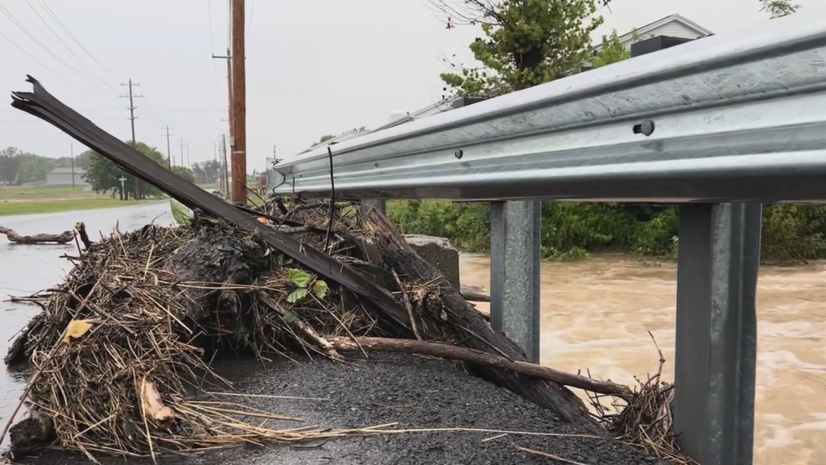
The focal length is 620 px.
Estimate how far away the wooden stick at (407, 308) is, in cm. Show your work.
Edges: (395, 270), (419, 340)
Real span ≈ 33.3 cm
Span in pixels = √((419 - 395)² + (340 - 270)²) = 74 px
Distance from the camera = focal length × real span / span in pixels = 620 × 33.3 / 74 = 279.0 cm
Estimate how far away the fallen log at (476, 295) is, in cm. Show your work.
Edges: (462, 295), (490, 298)
Real span ≈ 18.8 cm
Span in pixels = √((490 - 462)² + (298 - 295)²) = 28 px
Distance from the camera = focal length × real span / span in pixels = 620 × 18.8 / 28 = 416.3 cm
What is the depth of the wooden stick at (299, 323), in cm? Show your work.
Edges: (259, 291), (342, 360)
Real span ≈ 46.0 cm
Span in pixels = √((342 - 259)² + (360 - 291)²) = 108 px
Distance from the camera = focal length × real span / span in pixels = 620 × 46.0 / 108 = 264.1 cm
